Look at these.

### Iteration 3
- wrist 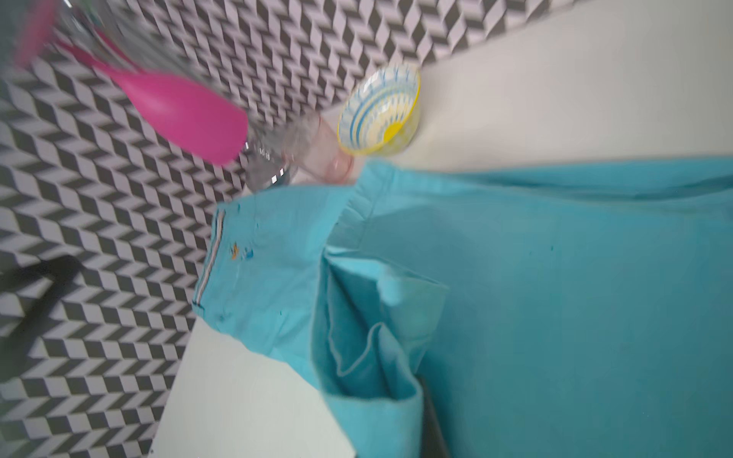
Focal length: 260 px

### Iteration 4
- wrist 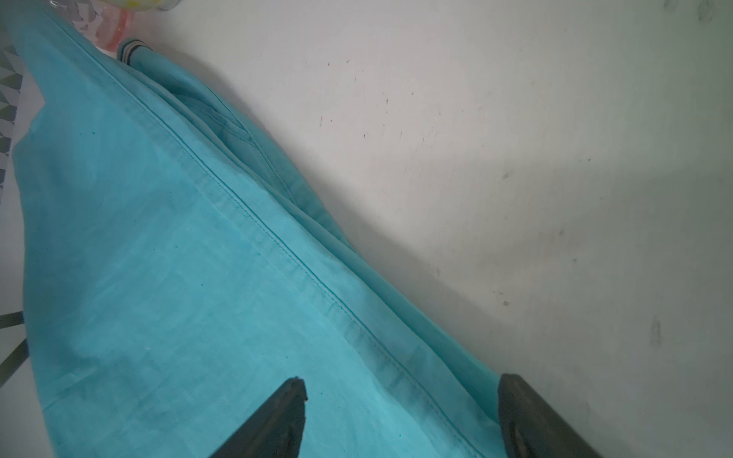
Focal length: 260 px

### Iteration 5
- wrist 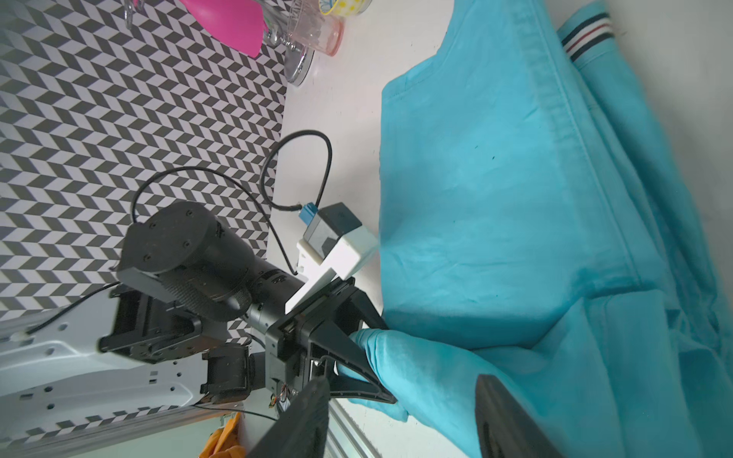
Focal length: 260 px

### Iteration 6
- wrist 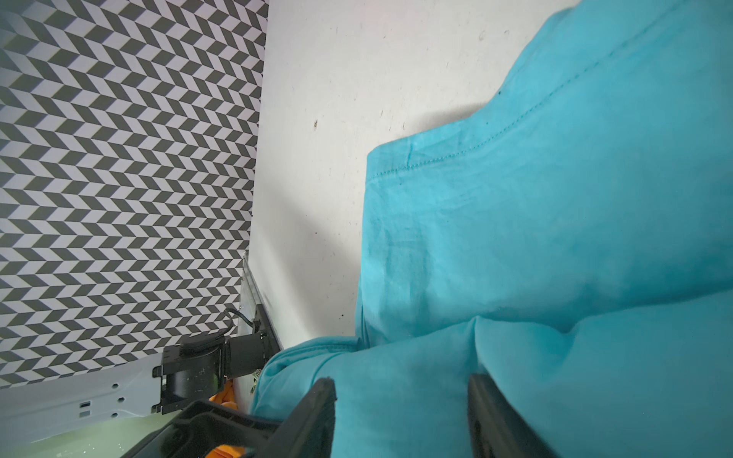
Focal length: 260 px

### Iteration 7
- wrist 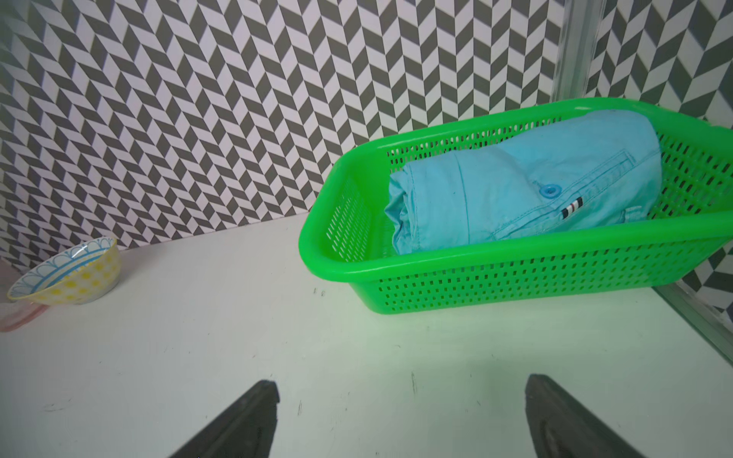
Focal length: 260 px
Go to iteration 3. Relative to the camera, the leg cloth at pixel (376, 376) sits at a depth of 9.8 cm.
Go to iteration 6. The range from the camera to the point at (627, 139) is 7.8 cm.
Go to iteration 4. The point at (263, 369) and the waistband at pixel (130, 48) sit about 26.0 cm from each other.
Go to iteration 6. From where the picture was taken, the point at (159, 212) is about 52.5 cm away.
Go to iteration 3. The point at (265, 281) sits 38.6 cm from the camera.
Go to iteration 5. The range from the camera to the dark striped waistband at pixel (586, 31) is 16.1 cm.
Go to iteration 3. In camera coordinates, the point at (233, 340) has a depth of 39.3 cm.
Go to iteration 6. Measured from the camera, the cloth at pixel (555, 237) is 9.5 cm away.
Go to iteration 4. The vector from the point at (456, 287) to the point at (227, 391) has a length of 14.5 cm.
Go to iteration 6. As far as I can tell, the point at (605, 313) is 8.4 cm from the camera.
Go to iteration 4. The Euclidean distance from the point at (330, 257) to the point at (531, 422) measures 9.4 cm.
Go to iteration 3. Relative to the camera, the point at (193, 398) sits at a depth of 40.6 cm.
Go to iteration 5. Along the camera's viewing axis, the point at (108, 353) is 24.0 cm out.
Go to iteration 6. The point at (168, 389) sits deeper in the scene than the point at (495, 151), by 22.4 cm.
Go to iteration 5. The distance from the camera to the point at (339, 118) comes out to 42.5 cm.
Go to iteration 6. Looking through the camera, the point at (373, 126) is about 21.3 cm away.
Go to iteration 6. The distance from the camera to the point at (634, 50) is 7.5 cm.
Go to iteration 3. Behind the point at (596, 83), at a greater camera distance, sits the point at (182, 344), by 22.6 cm.
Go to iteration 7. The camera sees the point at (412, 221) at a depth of 22.2 cm.
